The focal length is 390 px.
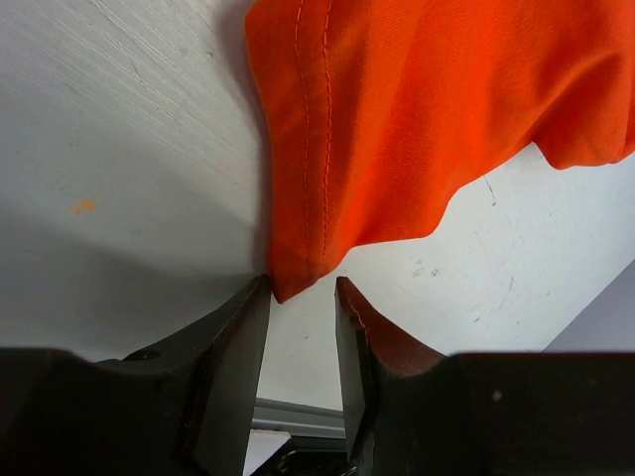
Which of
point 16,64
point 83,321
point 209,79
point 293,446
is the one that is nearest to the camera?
point 16,64

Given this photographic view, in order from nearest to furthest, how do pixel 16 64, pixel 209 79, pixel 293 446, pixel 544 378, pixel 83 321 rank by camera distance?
pixel 544 378, pixel 16 64, pixel 209 79, pixel 83 321, pixel 293 446

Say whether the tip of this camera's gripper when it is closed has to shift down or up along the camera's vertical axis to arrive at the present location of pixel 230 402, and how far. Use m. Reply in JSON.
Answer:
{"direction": "down", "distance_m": 0.018}

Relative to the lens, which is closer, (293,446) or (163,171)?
(163,171)

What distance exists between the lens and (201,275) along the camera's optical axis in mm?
133

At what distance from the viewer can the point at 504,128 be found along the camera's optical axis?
0.535 ft

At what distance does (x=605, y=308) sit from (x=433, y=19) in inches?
20.24

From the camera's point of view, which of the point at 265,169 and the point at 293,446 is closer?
the point at 265,169

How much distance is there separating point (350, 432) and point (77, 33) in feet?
0.36

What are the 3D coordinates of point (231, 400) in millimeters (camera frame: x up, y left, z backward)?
(-35, 19, -87)

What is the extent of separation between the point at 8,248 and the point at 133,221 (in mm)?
30

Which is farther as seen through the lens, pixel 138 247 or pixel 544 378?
pixel 138 247

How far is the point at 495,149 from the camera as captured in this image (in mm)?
171

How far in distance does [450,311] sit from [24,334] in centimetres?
22.7

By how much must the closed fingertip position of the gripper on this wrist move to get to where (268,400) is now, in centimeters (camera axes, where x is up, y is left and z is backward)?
(-6.5, 1.9, -5.2)

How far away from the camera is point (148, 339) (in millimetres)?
137

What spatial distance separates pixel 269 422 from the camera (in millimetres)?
212

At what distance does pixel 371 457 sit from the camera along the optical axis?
0.244 ft

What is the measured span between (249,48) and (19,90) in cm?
5.0

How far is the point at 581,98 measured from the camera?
0.15 meters

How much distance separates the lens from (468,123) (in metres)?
0.15

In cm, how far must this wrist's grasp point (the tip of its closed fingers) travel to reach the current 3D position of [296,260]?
1.9

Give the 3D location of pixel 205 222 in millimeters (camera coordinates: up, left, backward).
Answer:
(7, 35, -122)

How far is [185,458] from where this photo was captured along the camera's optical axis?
0.07m

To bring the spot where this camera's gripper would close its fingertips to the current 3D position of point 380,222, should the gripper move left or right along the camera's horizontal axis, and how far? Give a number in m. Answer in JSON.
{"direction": "right", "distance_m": 0.031}

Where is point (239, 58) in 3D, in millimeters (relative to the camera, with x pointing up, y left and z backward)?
(48, 20, -100)
